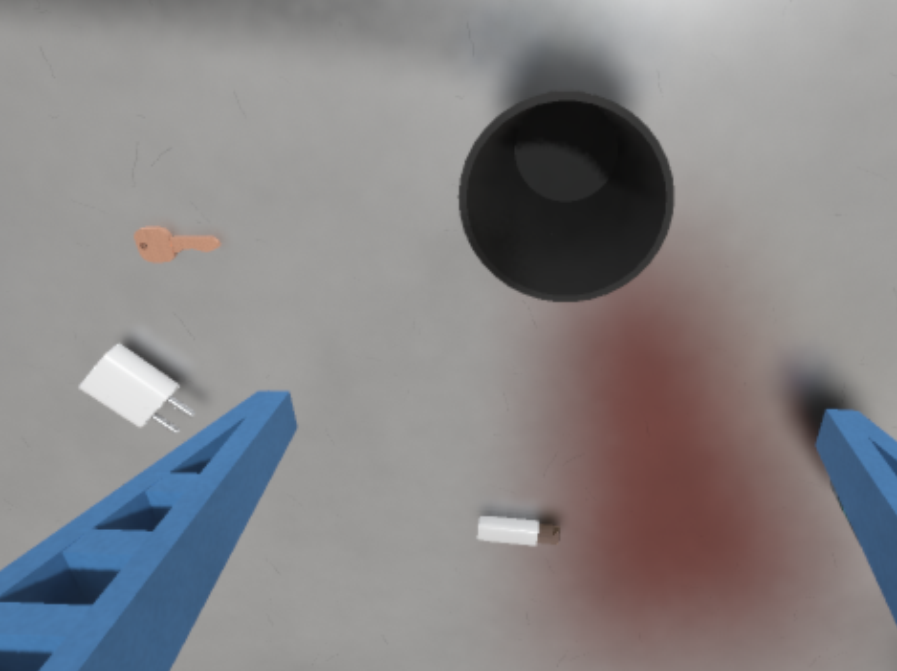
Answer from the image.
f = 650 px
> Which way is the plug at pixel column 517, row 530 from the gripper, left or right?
Left
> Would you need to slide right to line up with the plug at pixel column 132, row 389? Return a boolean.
False
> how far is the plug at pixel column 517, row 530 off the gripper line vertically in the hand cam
Down 10.5 inches
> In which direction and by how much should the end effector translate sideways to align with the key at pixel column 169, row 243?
Left 8.4 inches
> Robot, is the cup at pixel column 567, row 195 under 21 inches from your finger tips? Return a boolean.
True
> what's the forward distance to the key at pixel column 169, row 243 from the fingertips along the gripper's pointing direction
About 9.4 inches
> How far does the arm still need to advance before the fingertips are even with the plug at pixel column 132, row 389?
About 8.8 inches
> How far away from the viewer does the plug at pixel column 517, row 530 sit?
About 17.2 inches
